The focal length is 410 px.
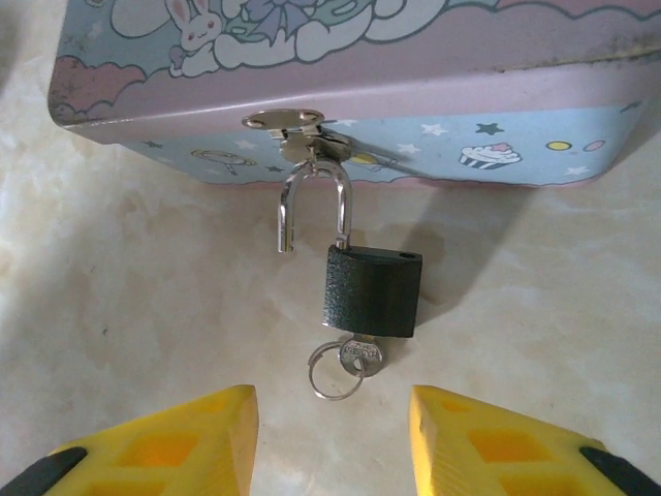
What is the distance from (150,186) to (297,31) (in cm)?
14.9

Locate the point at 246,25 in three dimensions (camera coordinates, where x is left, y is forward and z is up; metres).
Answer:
(0.021, 0.102, 0.058)

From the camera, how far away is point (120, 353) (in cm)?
20.3

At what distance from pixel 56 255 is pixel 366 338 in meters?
0.20

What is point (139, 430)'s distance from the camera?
70 millimetres

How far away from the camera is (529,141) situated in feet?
0.34

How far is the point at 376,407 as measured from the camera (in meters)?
0.15

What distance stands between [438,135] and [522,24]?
3.8 centimetres

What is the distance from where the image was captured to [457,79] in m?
0.08

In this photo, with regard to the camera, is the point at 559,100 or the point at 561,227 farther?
the point at 561,227

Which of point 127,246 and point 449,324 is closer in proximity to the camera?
point 449,324

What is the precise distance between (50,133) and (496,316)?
286 millimetres

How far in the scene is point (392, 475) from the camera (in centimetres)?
14.1

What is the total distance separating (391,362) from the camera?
147mm

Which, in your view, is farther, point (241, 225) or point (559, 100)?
point (241, 225)

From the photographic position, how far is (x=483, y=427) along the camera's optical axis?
71 millimetres

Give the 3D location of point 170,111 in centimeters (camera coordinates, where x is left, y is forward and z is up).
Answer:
(4.3, 10.8, 3.8)

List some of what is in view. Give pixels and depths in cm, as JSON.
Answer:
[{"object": "worktop", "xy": [124, 310], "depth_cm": 20.6}, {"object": "shackle", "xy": [309, 196], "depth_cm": 17.3}, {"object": "key", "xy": [359, 354], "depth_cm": 15.1}, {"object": "padlock", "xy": [372, 291], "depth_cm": 13.3}]
